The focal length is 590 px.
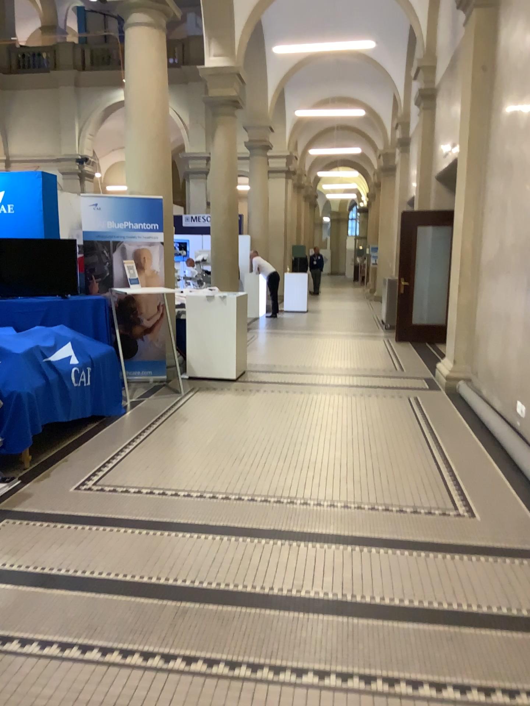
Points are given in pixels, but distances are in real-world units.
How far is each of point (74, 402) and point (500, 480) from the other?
3117 millimetres

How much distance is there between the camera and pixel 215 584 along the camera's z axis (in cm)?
264

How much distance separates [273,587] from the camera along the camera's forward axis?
2.62m

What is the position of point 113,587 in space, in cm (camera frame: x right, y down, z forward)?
(-67, 107, 259)

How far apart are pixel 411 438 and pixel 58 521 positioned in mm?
2784

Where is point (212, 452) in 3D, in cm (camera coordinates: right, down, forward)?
(-38, 80, 438)

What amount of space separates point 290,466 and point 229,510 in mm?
830

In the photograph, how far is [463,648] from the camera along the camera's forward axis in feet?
7.29

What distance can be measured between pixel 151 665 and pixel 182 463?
2.07 metres

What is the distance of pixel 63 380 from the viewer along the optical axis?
4.34 m

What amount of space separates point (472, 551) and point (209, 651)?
1.48m

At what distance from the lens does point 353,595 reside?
8.41 feet

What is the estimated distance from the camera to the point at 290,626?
234 centimetres

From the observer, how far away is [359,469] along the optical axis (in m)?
4.08

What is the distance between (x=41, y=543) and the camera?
295 centimetres

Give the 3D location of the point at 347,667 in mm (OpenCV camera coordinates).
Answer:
(301, 1158, 2100)

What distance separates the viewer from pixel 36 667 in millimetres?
2074
